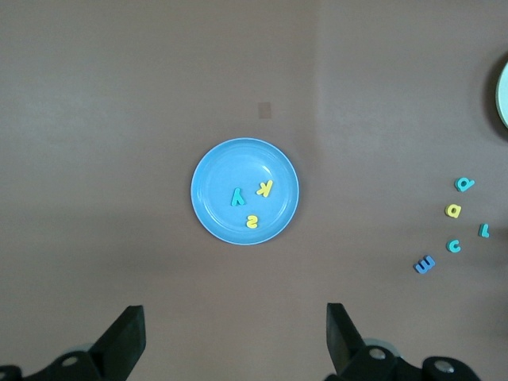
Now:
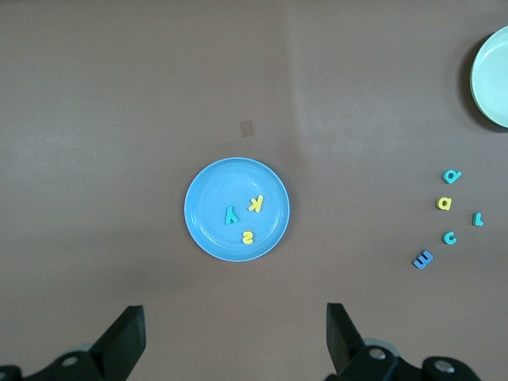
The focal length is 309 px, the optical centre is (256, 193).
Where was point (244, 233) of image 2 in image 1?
[249, 217]
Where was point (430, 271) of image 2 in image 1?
[430, 276]
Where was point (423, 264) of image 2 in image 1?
[424, 269]
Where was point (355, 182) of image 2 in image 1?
[367, 178]
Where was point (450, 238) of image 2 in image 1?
[454, 246]
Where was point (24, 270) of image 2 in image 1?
[18, 228]
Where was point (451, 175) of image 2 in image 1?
[464, 183]
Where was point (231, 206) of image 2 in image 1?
[239, 188]
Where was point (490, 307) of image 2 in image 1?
[485, 319]
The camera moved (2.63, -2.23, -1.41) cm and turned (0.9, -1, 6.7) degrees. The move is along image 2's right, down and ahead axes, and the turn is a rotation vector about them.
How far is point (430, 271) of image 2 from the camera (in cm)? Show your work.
Same point in image 1: (430, 276)
Lens distortion: small
With the camera's turn undone = (430, 276) rotated by (-0.9, 1, -6.7) degrees = (447, 261)
Parallax in x = 447 - 430 = 17 px
Pixels from centre = 447 - 256 = 191 px
Depth = (focal length * move right - pixels from centre * move ahead) / parallax = (309 * 2.63 - 191 * (-1.41)) / 17 = (812.67 - (-269.31)) / 17 = 1081.98 / 17 = 63.6 cm
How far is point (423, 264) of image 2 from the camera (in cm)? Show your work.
Same point in image 1: (424, 269)
Lens distortion: small
With the camera's turn undone = (424, 269) rotated by (-0.9, 1, -6.7) degrees = (440, 254)
Parallax in x = 440 - 423 = 17 px
Pixels from centre = 440 - 256 = 184 px
Depth = (focal length * move right - pixels from centre * move ahead) / parallax = (309 * 2.63 - 184 * (-1.41)) / 17 = (812.67 - (-259.44)) / 17 = 1072.11 / 17 = 63.1 cm
